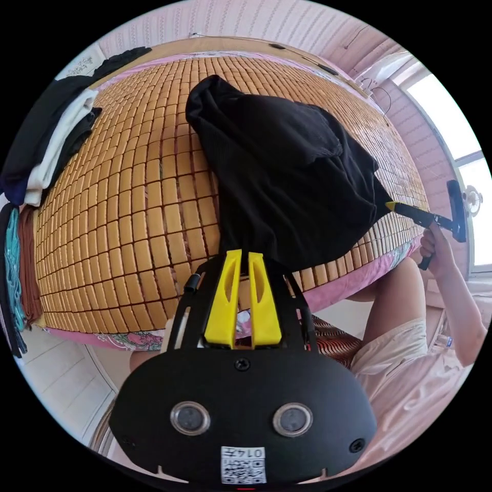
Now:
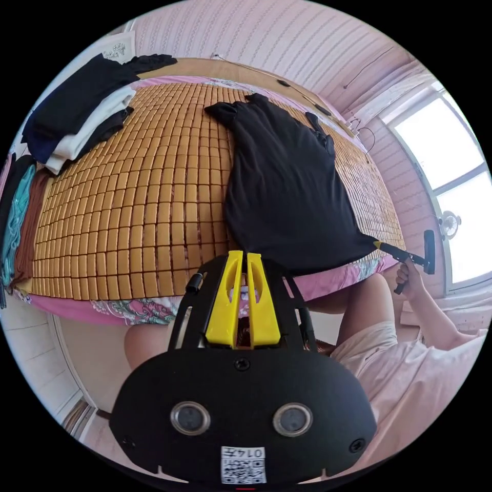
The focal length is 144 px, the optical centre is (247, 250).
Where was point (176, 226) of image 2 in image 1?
[156, 241]
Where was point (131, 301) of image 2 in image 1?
[128, 332]
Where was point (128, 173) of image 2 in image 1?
[97, 184]
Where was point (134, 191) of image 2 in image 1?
[105, 205]
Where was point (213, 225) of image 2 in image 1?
[204, 230]
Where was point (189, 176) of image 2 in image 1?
[166, 167]
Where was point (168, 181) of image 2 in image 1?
[140, 181]
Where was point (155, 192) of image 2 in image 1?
[127, 200]
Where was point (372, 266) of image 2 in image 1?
[405, 251]
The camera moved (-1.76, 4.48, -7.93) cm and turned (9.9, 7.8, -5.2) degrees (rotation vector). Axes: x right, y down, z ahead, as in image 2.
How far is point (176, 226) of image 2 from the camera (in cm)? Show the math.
Match in image 1: (156, 241)
Lens distortion: too large to triangulate
Depth ≈ 22.9 cm
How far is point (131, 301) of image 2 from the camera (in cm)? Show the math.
Match in image 1: (128, 332)
Lens distortion: too large to triangulate
Depth ≈ 18.2 cm
